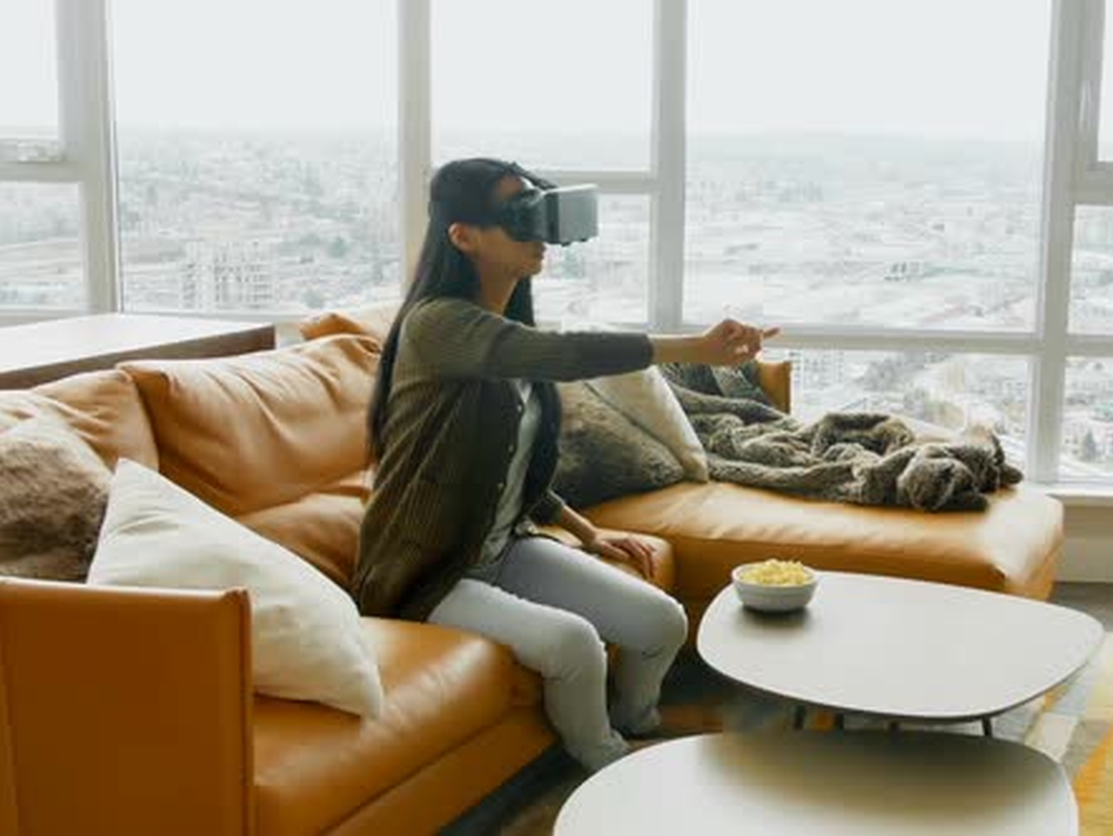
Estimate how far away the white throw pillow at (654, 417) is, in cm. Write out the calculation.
Edge pixels: (591, 379), (705, 481)
Physical size ≈ 36.3 cm
Size in pixels = √((705 - 591)² + (481 - 379)²) = 153 px
Focal length ≈ 1610 px
Depth = focal length × physical size / size in pixels = 1610 × 36.3 / 153 = 382.0 cm
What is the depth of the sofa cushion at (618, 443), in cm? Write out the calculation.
Edge pixels: (555, 475), (687, 474)
Physical size ≈ 29.9 cm
Size in pixels = √((687 - 555)² + (475 - 474)²) = 132 px
Depth = focal length × physical size / size in pixels = 1610 × 29.9 / 132 = 364.7 cm
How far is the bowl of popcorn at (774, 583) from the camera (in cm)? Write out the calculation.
Edge pixels: (731, 585), (817, 585)
Physical size ≈ 14.9 cm
Size in pixels = 817 - 731 = 86 px
Depth = focal length × physical size / size in pixels = 1610 × 14.9 / 86 = 278.9 cm
